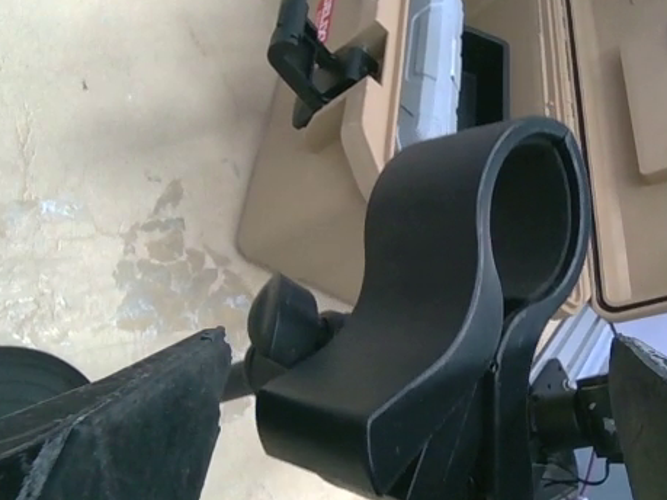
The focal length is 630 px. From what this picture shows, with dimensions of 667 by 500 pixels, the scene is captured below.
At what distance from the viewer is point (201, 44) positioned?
1.735 feet

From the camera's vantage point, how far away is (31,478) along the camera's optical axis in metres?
0.08

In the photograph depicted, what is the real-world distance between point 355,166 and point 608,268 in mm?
258

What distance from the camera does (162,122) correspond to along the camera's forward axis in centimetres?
48.1

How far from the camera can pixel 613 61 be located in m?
0.60

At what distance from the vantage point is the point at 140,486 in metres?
0.11

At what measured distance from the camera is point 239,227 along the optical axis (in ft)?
1.61

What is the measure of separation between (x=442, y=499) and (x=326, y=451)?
2.9cm

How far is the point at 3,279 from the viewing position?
380 millimetres

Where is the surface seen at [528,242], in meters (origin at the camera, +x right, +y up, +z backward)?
(0.052, 0.002, -0.162)

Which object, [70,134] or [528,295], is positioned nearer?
[528,295]

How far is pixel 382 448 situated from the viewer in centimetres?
11.4

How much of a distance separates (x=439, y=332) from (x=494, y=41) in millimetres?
570

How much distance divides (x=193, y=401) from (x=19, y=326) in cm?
28.3

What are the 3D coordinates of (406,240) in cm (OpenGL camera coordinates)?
(1.8, 0.2, -14.8)

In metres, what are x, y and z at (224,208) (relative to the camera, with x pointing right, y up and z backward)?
(-0.079, 0.031, -0.493)

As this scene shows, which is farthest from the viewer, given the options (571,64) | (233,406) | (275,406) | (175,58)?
(571,64)

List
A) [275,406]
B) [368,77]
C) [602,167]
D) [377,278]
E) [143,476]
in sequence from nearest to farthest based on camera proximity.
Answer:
[143,476] < [275,406] < [377,278] < [368,77] < [602,167]

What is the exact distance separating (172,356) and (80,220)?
0.32 meters

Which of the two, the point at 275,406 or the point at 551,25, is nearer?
the point at 275,406

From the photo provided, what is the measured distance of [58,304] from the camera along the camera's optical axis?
1.295ft

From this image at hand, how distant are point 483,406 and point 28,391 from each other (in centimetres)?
29.6

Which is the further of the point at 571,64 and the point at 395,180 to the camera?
the point at 571,64
